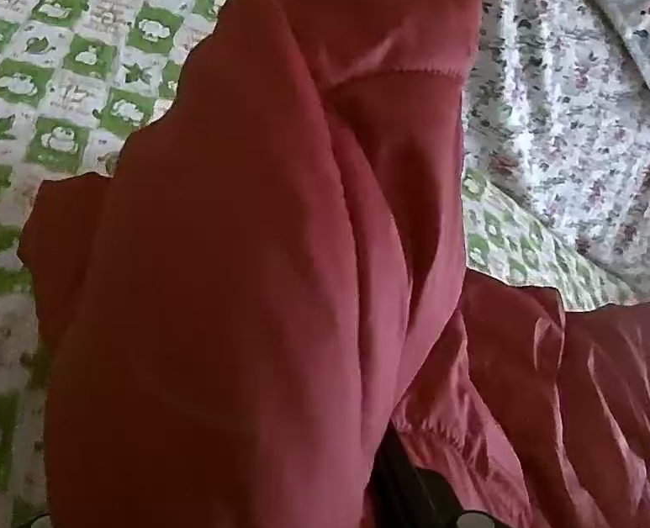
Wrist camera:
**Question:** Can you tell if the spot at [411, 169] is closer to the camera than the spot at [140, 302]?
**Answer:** no

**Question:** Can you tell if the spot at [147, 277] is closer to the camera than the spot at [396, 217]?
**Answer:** yes

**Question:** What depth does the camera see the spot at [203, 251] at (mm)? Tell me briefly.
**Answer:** The spot at [203, 251] sits about 74 millimeters away.

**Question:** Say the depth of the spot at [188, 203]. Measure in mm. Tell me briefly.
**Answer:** About 79 millimeters.

